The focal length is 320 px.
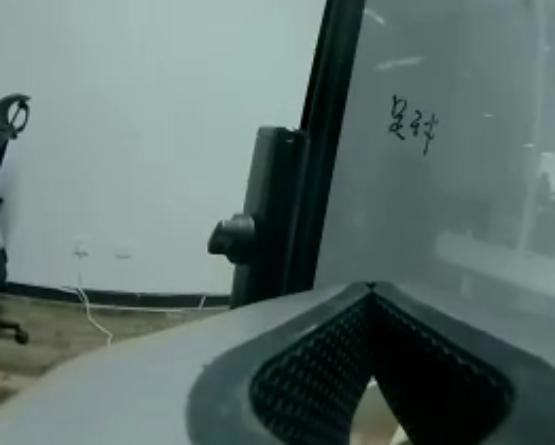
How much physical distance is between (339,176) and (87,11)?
6.902ft

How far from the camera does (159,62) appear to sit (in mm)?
1781

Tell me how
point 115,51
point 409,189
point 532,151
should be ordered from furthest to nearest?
point 115,51
point 532,151
point 409,189

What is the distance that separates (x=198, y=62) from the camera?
1.858 meters

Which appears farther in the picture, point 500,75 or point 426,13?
point 500,75

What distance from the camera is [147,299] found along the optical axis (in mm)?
2198

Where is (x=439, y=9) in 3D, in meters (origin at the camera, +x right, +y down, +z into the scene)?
(0.110, -0.150, 0.172)

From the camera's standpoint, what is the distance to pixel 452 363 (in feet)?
0.231

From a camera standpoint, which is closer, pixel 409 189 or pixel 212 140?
pixel 409 189

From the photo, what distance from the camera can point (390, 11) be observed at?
15.8 cm

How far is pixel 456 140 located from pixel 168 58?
1.993 m

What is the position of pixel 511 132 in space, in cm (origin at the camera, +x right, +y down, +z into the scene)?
(22.6, -7.8, 24.7)

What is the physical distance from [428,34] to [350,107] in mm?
88

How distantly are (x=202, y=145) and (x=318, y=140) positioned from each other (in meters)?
1.986

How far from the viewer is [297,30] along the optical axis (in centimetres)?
199.6

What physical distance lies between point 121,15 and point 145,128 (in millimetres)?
673

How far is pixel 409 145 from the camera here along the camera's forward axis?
191 mm

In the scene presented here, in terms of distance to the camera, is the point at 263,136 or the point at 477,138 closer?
the point at 263,136

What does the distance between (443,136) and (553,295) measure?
431 millimetres

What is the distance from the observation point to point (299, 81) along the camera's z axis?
212.6 cm

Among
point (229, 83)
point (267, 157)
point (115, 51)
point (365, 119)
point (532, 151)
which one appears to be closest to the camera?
point (267, 157)

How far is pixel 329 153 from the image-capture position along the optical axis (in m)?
0.166

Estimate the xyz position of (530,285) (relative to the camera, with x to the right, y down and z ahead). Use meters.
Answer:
(0.318, 0.104, 0.344)
